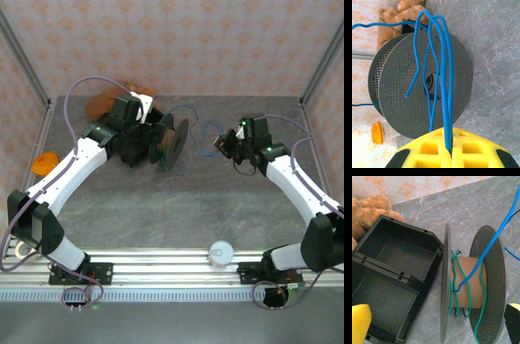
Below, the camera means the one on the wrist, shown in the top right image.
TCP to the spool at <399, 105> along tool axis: 4.4 inches
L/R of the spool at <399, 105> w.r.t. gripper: left
